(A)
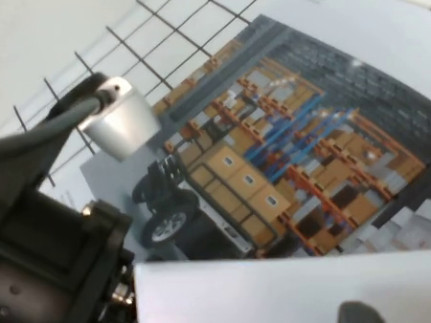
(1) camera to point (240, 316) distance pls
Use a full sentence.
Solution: From where the picture was taken, point (240, 316) is about 142 millimeters away.
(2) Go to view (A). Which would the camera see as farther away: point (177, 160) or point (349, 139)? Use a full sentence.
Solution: Given point (177, 160) and point (349, 139), the farther one from the lens is point (177, 160).
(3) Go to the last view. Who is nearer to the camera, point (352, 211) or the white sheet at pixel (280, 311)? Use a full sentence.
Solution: Of point (352, 211) and the white sheet at pixel (280, 311), nearest the camera position is the white sheet at pixel (280, 311).
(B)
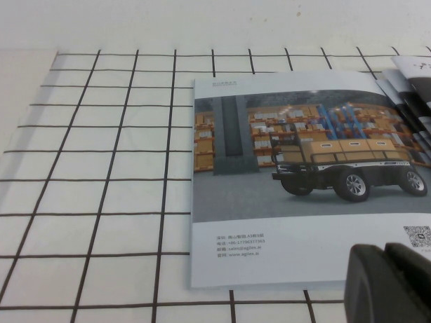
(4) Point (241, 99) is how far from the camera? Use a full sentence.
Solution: Point (241, 99) lies at roughly 457 millimeters from the camera.
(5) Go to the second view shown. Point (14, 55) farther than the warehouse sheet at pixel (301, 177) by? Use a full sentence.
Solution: Measured from the camera, point (14, 55) sits behind the warehouse sheet at pixel (301, 177) by 189 millimeters.
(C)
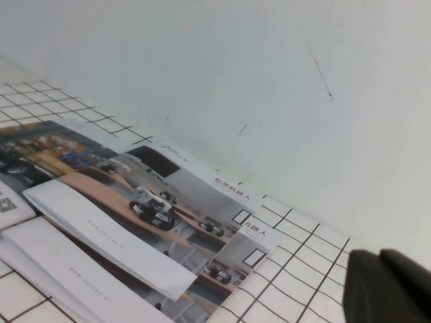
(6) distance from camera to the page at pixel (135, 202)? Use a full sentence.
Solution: The estimated depth of the page at pixel (135, 202) from the camera is 519 millimeters.
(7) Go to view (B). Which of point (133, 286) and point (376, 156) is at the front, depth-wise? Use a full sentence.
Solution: Comparing point (133, 286) and point (376, 156), the smaller distance from the camera belongs to point (133, 286).
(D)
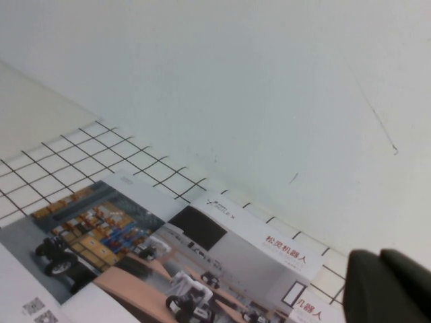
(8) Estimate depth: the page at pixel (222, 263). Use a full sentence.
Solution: Judging by eye, the page at pixel (222, 263) is 551 millimeters from the camera.
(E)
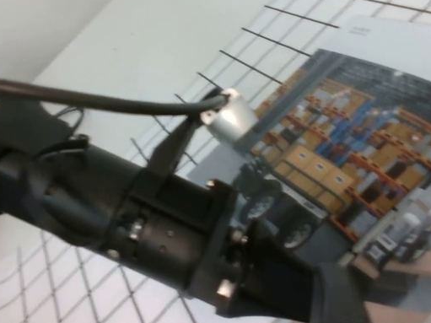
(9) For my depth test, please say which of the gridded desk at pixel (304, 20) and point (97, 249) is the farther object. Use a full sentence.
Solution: Of the gridded desk at pixel (304, 20) and point (97, 249), the one farther from the camera is the gridded desk at pixel (304, 20).
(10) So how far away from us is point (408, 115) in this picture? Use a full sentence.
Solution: The distance between the lens and point (408, 115) is 368 millimeters.
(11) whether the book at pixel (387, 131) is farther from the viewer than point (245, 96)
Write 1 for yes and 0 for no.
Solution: 0
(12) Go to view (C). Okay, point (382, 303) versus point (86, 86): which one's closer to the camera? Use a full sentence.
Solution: Between point (86, 86) and point (382, 303), the nearer to the camera turns out to be point (382, 303).
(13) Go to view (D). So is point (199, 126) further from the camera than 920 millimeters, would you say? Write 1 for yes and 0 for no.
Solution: 0
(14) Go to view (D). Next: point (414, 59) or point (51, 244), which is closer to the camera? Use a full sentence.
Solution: Of the two, point (414, 59) and point (51, 244), the one nearest the camera is point (414, 59).
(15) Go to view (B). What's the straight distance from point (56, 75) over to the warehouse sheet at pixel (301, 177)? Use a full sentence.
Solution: The warehouse sheet at pixel (301, 177) lies at a distance from point (56, 75) of about 321 millimeters.
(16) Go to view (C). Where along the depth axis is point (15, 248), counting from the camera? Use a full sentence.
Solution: The distance from the camera to point (15, 248) is 409 millimeters.
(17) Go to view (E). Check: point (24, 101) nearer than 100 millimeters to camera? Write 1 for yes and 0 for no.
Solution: 0
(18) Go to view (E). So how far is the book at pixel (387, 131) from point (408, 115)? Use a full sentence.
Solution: The book at pixel (387, 131) and point (408, 115) sit about 18 millimeters from each other.
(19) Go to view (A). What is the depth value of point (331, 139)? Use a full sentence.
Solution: Judging by eye, point (331, 139) is 325 millimeters from the camera.
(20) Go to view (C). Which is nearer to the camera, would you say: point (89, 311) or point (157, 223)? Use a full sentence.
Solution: Point (89, 311) and point (157, 223) differ in depth, and the closer of them is point (89, 311).
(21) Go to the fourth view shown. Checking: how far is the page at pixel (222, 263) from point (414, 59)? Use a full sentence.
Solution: The 3D distance between the page at pixel (222, 263) and point (414, 59) comes to 335 millimeters.
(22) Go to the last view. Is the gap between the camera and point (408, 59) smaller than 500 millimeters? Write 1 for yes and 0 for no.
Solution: 1
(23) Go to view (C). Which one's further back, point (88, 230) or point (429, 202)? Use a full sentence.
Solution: Of the pair point (88, 230) and point (429, 202), the one farther out is point (429, 202).
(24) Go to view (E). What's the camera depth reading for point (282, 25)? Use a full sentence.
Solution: The range from the camera to point (282, 25) is 595 millimeters.
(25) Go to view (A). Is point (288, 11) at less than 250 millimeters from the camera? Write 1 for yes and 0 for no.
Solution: 0
